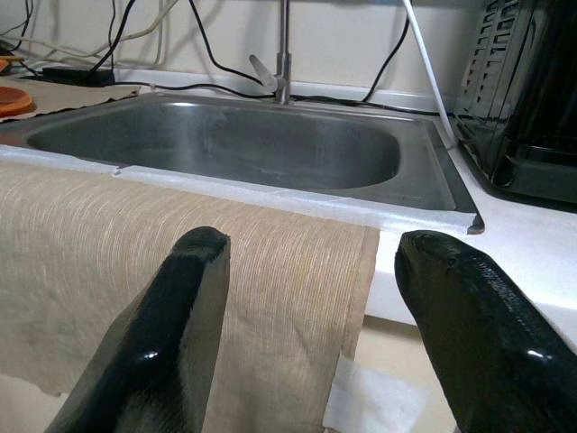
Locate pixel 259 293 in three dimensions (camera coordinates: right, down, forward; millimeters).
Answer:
(-15, 41, 187)

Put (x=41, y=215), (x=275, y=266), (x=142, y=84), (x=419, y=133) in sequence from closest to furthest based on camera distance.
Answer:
(x=275, y=266) < (x=41, y=215) < (x=419, y=133) < (x=142, y=84)

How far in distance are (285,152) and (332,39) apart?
8.61 inches

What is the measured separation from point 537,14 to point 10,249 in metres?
0.428

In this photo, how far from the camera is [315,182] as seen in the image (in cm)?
64.6

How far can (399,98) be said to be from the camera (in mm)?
643

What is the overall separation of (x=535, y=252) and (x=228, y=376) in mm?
202

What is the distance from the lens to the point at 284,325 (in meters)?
0.188

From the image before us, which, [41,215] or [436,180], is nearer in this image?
[41,215]

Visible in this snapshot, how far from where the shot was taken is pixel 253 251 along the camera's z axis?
0.189 meters

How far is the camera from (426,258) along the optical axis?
8.7 cm

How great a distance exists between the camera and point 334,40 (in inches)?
25.17

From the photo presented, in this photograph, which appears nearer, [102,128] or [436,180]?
[436,180]

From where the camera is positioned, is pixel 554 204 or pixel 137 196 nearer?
pixel 137 196

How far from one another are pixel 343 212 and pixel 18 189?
0.715ft

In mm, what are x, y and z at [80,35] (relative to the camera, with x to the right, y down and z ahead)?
(-440, -382, 764)

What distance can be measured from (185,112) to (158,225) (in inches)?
19.40

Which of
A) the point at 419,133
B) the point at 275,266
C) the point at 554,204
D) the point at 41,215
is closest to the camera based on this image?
the point at 275,266

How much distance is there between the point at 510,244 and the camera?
0.737ft

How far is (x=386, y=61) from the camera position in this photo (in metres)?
0.627

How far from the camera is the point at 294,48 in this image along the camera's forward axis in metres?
0.663

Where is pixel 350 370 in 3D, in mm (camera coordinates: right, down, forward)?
(33, 82, 190)

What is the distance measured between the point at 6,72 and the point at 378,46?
0.818m
